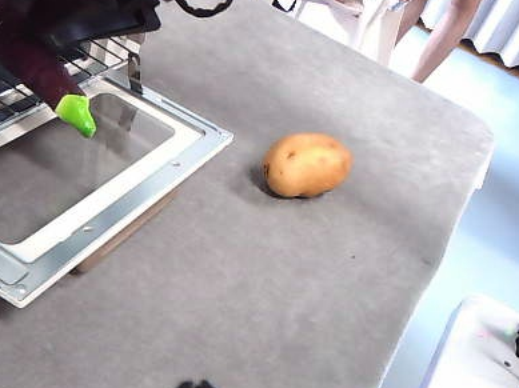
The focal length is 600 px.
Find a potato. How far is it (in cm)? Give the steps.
Position in the image: (307, 164)
Opposite edges: (263, 165), (351, 165)
Size in pixels = 351 - 263 = 88 px
Actual size ≈ 8.8 cm
Distance = focal length * actual size / size in pixels = 600 * 8.8 / 88 = 60.0 cm
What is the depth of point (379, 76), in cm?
85.7
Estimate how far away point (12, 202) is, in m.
0.51
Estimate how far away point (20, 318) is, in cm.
43.9
